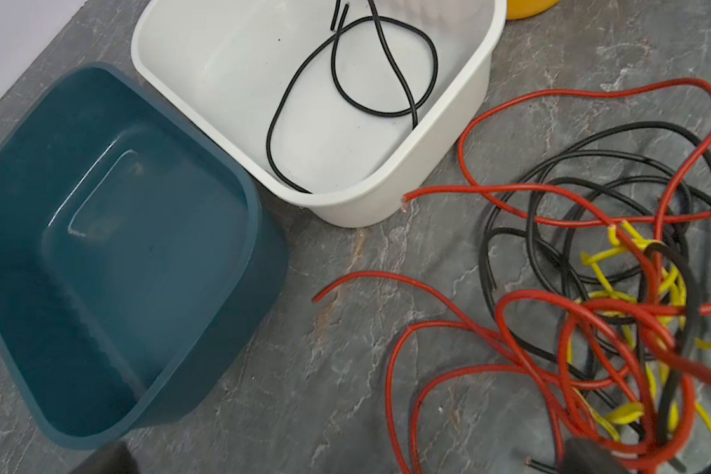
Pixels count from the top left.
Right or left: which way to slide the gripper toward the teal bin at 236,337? Left.
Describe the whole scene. A teal bin that looks empty and a white bin holding some black wire stand on a grey surface with pale veins. To the right is a loose tangle of red, black and yellow wires. Part of something yellow-orange shows at the top edge.
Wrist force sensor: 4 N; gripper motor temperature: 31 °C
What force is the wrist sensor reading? 4 N
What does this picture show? Two open bins sit on a grey marbled surface, with a tangle of coloured wires beside them.
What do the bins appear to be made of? Smooth plastic
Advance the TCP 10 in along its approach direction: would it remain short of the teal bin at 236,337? No.
